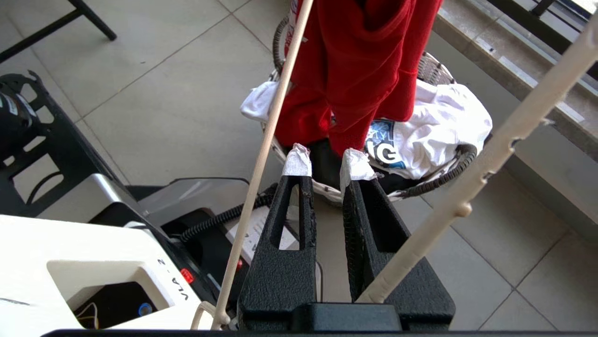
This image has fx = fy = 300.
Which is at less depth: the surface at (178, 57) or the white printed shirt at (434, 127)? Answer: white printed shirt at (434, 127)
Which one's further back, the surface at (54, 224) or the surface at (17, 30)? Answer: surface at (17, 30)
What distance is the surface at (133, 125) from the camera at? Answer in cm. Answer: 97.7
From this vantage point, how far off is the surface at (108, 265)? Answer in cm. Answer: 28.6
Kindly provide the distance between the surface at (54, 224) and the white printed shirt at (434, 127). Answer in cm. Answer: 53.2
